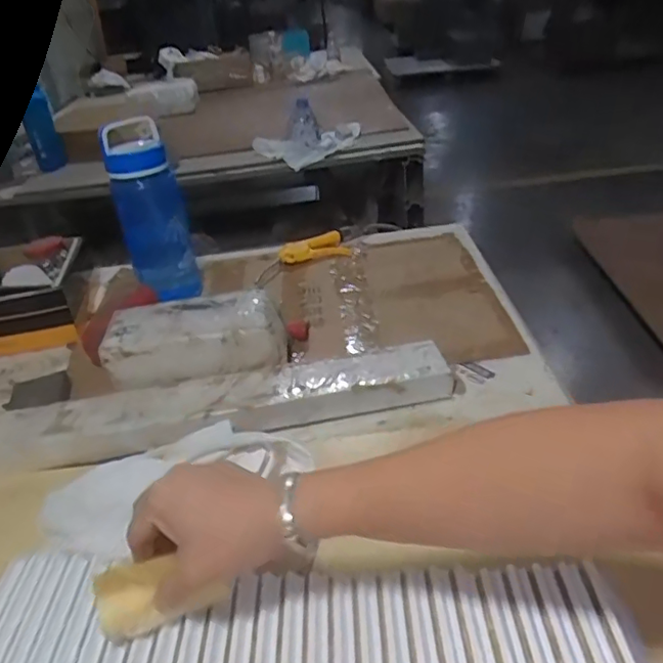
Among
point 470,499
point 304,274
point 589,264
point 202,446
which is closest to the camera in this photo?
point 470,499

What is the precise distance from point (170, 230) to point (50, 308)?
0.701 ft

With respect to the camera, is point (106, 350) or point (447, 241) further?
point (447, 241)

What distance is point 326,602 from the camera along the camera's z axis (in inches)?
16.56

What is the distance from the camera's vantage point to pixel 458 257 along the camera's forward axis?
1.013m

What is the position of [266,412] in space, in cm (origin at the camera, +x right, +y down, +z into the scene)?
(-7.4, 9.2, 68.2)

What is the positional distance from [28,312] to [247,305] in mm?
369

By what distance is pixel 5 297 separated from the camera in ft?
2.884

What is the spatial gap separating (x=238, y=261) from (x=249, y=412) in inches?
19.35

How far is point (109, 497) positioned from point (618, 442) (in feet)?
1.513

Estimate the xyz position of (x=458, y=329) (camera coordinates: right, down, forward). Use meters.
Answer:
(0.172, -0.002, 0.815)

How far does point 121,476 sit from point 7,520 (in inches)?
4.74

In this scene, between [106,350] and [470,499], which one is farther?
[106,350]

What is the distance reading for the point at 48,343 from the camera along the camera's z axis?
3.028 feet

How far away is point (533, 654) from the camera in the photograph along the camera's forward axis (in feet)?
1.230

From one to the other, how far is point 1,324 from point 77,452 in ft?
1.151

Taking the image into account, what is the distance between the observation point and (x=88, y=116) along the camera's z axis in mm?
2035

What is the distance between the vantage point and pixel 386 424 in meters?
0.697

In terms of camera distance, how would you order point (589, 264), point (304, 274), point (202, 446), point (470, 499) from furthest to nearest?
point (589, 264)
point (304, 274)
point (202, 446)
point (470, 499)

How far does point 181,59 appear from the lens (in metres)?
2.462

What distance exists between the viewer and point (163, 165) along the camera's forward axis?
2.957ft

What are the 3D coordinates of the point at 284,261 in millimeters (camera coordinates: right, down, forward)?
(-83, -125, 1073)

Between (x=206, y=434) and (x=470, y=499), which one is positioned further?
(x=206, y=434)
